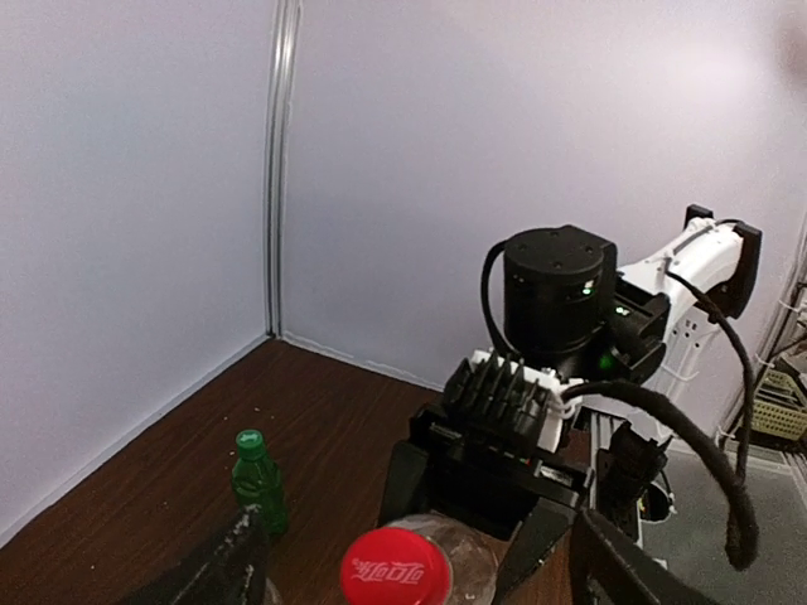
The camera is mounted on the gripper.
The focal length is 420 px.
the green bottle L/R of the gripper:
left
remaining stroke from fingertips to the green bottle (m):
0.25
